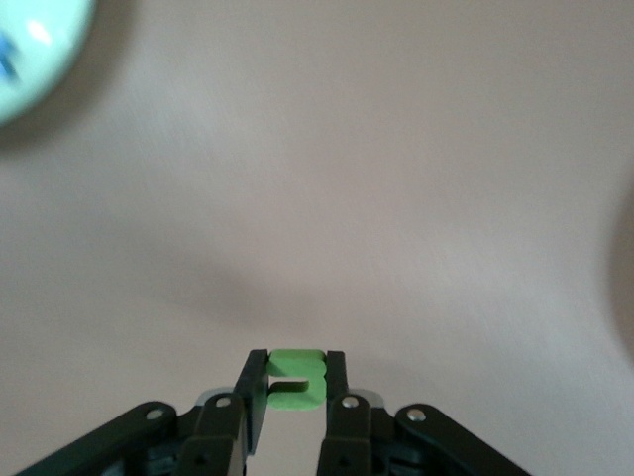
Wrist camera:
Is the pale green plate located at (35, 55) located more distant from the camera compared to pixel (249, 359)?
yes
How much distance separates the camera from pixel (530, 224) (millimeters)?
223 millimeters
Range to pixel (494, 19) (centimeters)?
21.7 centimeters
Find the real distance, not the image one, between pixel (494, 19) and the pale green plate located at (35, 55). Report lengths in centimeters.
25.6 centimeters
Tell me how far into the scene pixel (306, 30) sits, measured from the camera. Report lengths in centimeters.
21.8 centimeters
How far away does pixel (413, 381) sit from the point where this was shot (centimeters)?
22.8 centimeters
